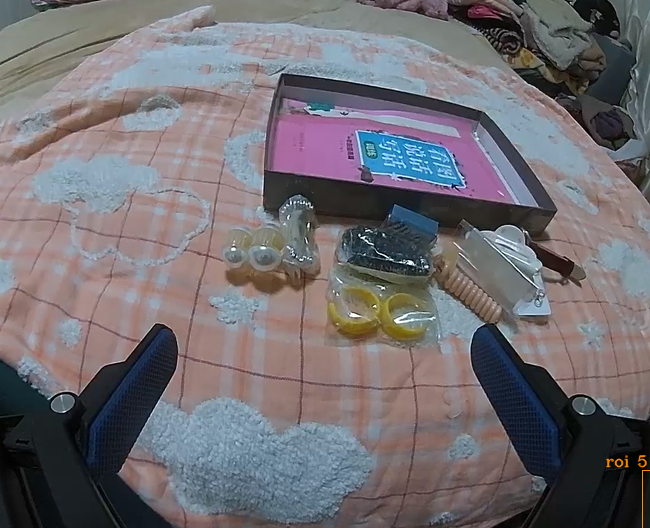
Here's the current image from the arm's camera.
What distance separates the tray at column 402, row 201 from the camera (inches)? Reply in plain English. In this image, the depth of the tray at column 402, row 201 is roughly 11.8 inches.
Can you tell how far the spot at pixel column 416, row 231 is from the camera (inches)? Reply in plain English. The spot at pixel column 416, row 231 has a depth from the camera of 11.1 inches.
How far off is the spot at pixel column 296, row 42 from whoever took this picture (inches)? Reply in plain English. From the lens, the spot at pixel column 296, row 42 is about 25.1 inches away.
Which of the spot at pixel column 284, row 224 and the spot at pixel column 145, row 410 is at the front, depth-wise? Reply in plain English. The nearer to the camera, of the spot at pixel column 284, row 224 and the spot at pixel column 145, row 410, is the spot at pixel column 145, row 410.
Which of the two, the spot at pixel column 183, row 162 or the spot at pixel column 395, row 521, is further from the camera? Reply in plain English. In this photo, of the spot at pixel column 183, row 162 and the spot at pixel column 395, row 521, the more distant one is the spot at pixel column 183, row 162.
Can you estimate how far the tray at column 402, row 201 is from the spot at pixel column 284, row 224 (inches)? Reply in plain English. The tray at column 402, row 201 lies at a distance from the spot at pixel column 284, row 224 of about 4.1 inches.
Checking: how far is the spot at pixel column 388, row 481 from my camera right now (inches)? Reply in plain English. The estimated depth of the spot at pixel column 388, row 481 from the camera is 8.0 inches.
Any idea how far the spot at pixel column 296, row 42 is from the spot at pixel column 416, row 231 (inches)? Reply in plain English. distance from the spot at pixel column 296, row 42 to the spot at pixel column 416, row 231 is roughly 22.6 inches
